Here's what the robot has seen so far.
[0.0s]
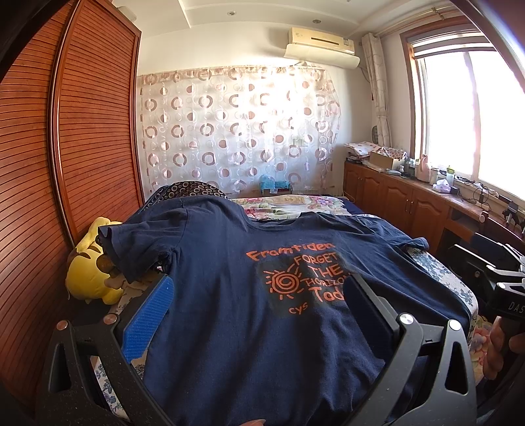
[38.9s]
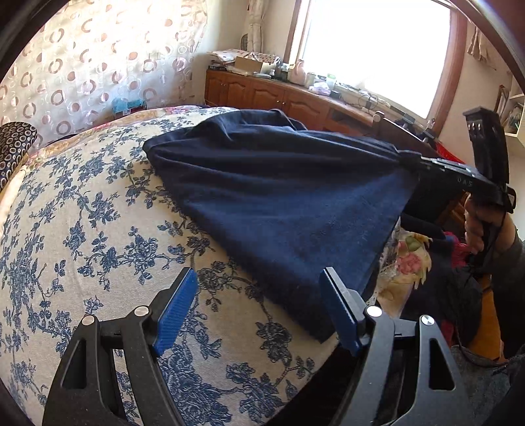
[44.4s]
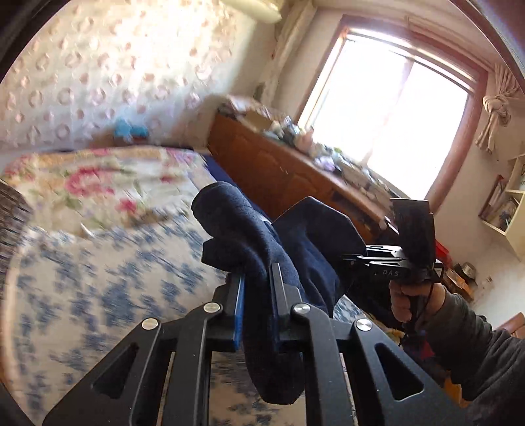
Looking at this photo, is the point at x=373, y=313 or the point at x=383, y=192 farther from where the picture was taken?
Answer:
point at x=383, y=192
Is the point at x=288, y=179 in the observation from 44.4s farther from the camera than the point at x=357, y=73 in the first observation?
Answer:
No.
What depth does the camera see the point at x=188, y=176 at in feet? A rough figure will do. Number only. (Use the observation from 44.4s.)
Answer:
3
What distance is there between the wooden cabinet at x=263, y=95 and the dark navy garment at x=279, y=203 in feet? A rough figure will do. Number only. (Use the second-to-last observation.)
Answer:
5
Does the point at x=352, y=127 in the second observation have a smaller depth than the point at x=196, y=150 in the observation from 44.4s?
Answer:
Yes.
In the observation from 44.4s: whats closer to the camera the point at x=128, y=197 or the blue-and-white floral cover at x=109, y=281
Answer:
blue-and-white floral cover at x=109, y=281
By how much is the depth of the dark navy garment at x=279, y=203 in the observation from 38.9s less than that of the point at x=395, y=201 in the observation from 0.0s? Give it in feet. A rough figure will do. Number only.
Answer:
4
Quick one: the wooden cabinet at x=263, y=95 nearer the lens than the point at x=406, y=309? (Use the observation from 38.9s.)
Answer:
No.
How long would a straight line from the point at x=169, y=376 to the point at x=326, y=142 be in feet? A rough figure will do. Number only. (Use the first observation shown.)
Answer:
7
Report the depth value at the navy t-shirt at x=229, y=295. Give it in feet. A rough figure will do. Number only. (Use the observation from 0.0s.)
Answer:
1
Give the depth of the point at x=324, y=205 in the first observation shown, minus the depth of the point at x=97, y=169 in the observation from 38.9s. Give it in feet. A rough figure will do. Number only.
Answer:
4
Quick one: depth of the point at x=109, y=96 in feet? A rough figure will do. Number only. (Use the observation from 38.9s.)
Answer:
4
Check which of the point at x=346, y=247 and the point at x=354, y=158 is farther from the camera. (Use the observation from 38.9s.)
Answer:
point at x=354, y=158
